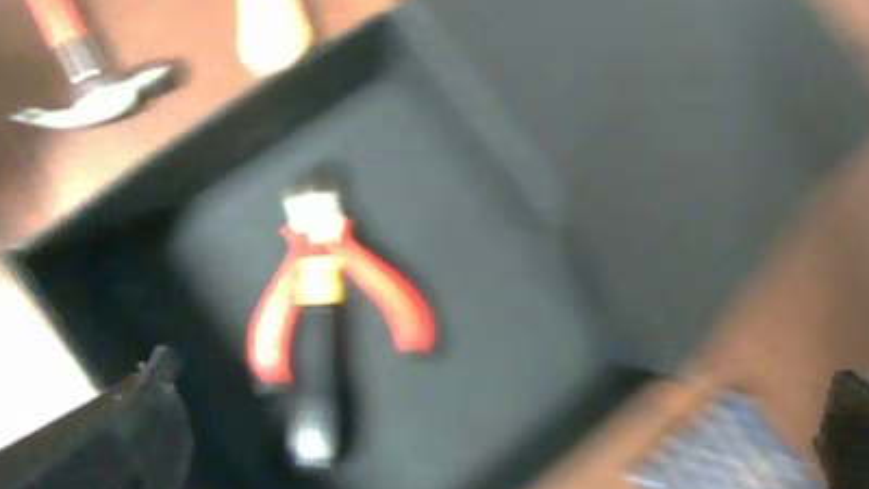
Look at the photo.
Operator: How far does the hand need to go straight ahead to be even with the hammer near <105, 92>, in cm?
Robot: 26.2 cm.
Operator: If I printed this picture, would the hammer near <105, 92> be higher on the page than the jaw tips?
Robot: Yes.
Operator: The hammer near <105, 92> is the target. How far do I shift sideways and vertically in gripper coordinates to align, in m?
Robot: 0.198 m to the left; 0.038 m down.
